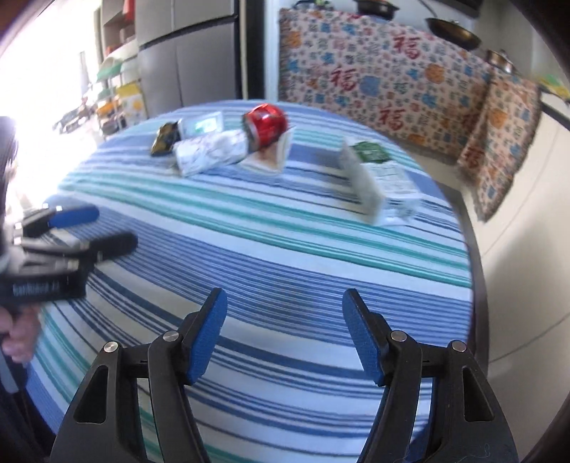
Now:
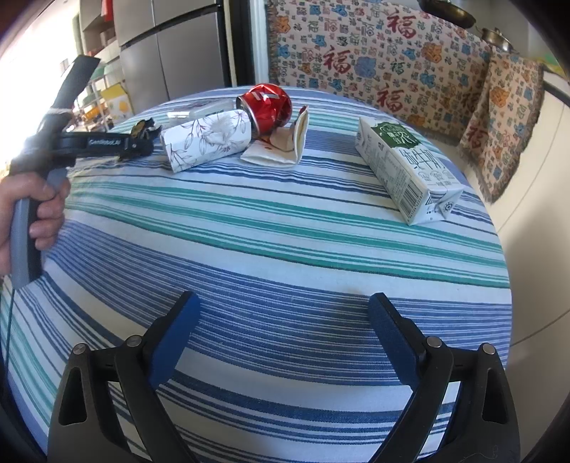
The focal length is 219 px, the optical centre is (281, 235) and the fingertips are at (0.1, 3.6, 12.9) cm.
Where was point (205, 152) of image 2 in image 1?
[209, 163]
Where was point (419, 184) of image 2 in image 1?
[378, 192]
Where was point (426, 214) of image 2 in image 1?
[387, 217]
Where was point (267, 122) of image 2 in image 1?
[266, 137]
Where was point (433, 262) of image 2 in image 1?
[390, 256]
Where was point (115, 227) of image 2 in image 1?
[136, 211]
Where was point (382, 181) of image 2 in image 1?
[355, 191]
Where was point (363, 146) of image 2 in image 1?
[344, 161]
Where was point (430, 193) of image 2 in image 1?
[386, 199]
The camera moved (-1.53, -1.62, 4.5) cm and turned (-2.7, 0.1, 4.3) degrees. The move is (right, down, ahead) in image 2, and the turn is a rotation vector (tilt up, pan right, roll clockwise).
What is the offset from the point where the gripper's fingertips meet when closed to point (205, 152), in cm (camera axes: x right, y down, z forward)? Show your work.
Match in image 1: (209, 163)
Lens distortion: small
Corrected for the turn = (209, 163) rotated by (2.7, -0.1, -4.3) degrees = (202, 157)
Shift in y = 157 - 152 = 5 px, too small to triangulate
Estimated depth ≈ 18.5 cm
Right of the camera ≈ -7.1 cm
Down from the camera ≈ -7.7 cm
From the fingertips = (right, down, depth) - fingertips = (-7.1, -7.7, 18.5) - (0.1, 3.6, 12.9) = (-7.2, -11.3, 5.6) cm
Between the fingers? no
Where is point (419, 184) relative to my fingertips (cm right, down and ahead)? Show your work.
Match in image 1: (378, 192)
Lens distortion: too large to triangulate
Estimated depth ≈ 12.5 cm
Right of the camera ≈ 9.4 cm
Down from the camera ≈ -3.4 cm
From the fingertips = (right, down, depth) - fingertips = (9.4, -3.4, 12.5) - (0.1, 3.6, 12.9) = (9.3, -7.0, -0.4) cm
Between the fingers? no
